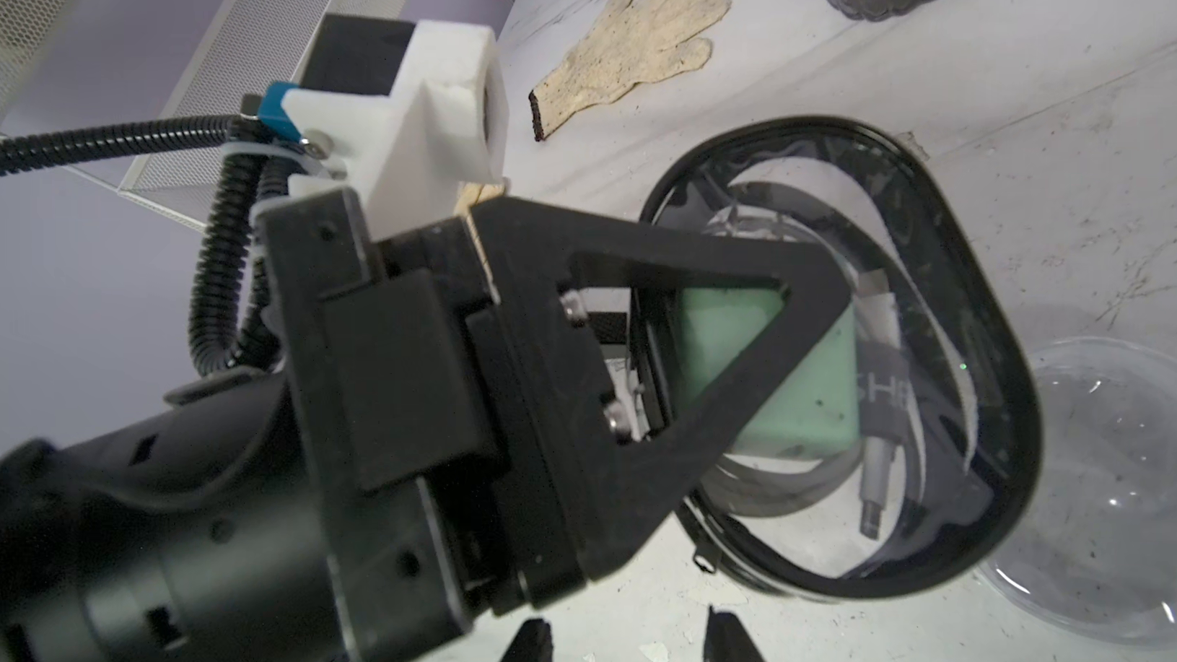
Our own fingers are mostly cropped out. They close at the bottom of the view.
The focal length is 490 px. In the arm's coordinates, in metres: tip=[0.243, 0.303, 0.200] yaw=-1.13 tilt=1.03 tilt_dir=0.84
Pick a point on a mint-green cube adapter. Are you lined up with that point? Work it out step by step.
Mint-green cube adapter: at (802, 390)
Spot straight below the gripper: (626, 641)
Offset right in the image ≈ 0.036 m
Offset up in the image ≈ 0.046 m
Image right, in the arm's axes = (cos(yaw), sin(yaw)) = (cos(-1.13), sin(-1.13)) = (0.427, -0.904)
Image up, in the arm's axes = (-sin(yaw), cos(yaw)) = (0.904, 0.427)
Move = offset right × image right + offset up × image up = 0.036 × (0.427, -0.904) + 0.046 × (0.904, 0.427) = (0.057, -0.013) m
Target = tip + move = (0.243, 0.303) + (0.057, -0.013) = (0.300, 0.290) m
Distance to move = √(0.057² + (-0.013)²) = 0.058 m
Lined up (within 0.02 m)? 0.058 ≥ 0.02, so no
